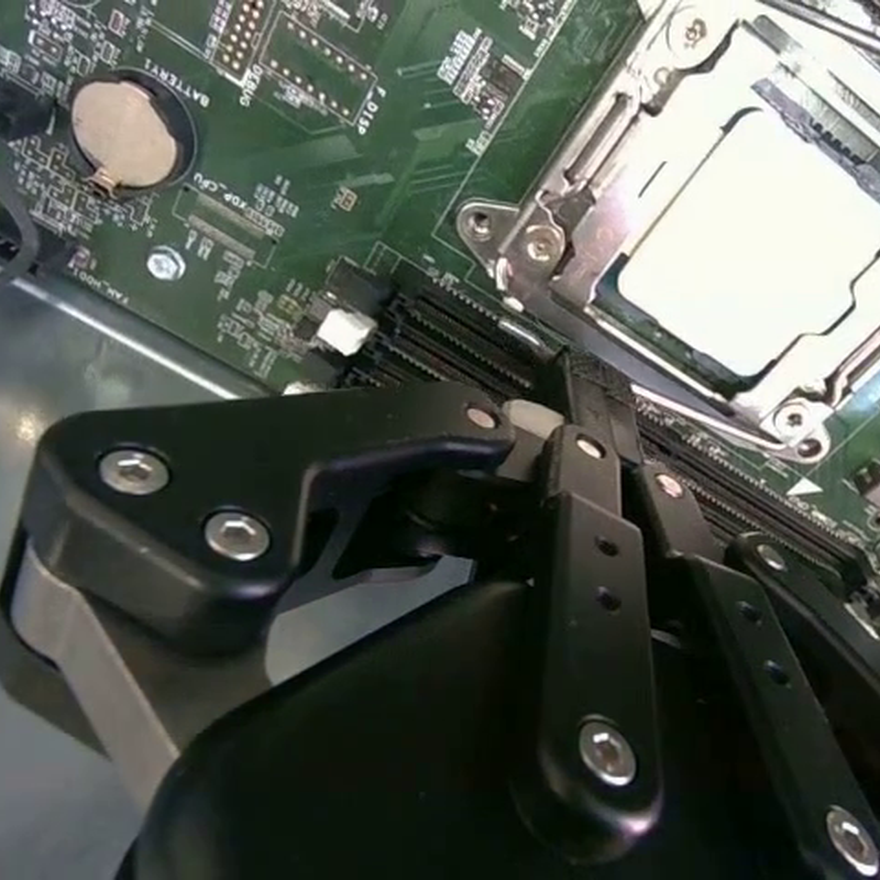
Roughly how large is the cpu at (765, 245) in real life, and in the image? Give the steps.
True span ≈ 4.4 cm
Edge pixels: (685, 343), (834, 163)
Apparent span = √((834 − 685)² + (343 − 163)²) = 234 px
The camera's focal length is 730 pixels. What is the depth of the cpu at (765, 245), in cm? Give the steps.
Distance from the camera = focal length × true span / apparent span = 730 × 4.4 / 234 = 13.7 cm
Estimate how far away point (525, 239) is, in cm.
14.8
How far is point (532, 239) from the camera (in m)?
0.148
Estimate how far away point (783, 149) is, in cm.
13.3
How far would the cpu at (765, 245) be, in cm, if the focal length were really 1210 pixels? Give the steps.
Distance from the camera = focal length × true span / apparent span = 1210 × 4.4 / 234 = 22.8 cm
